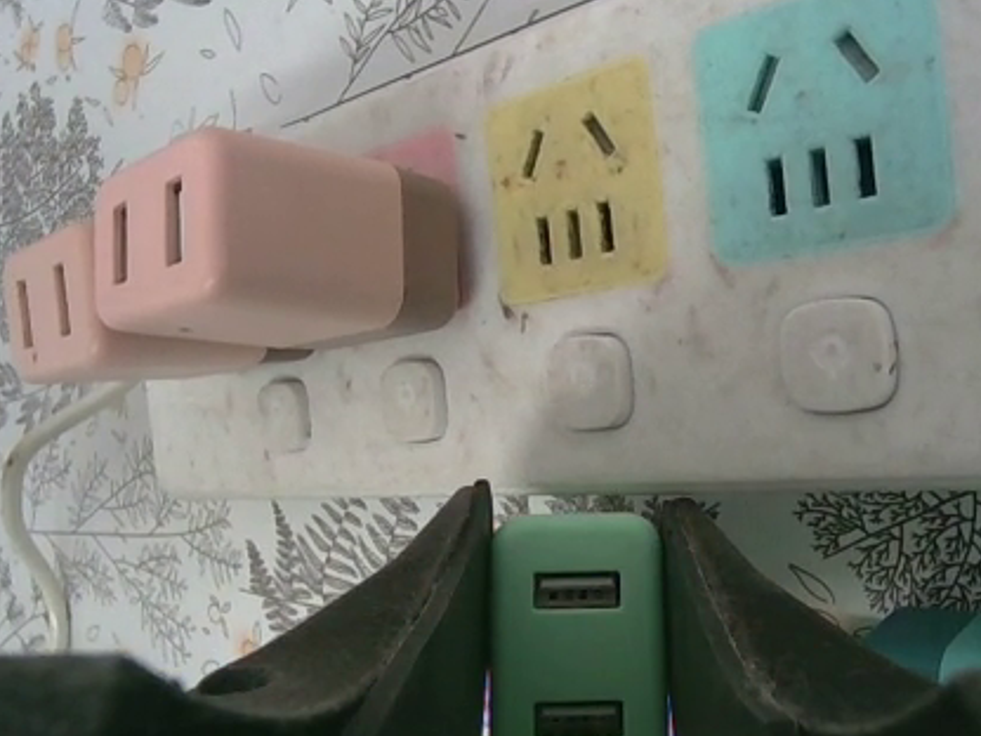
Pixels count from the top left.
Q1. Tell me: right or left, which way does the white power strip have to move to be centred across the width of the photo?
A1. Left

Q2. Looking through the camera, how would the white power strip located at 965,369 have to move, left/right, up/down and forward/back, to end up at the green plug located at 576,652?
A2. Left 4.8 cm, down 3.9 cm, forward 1.8 cm

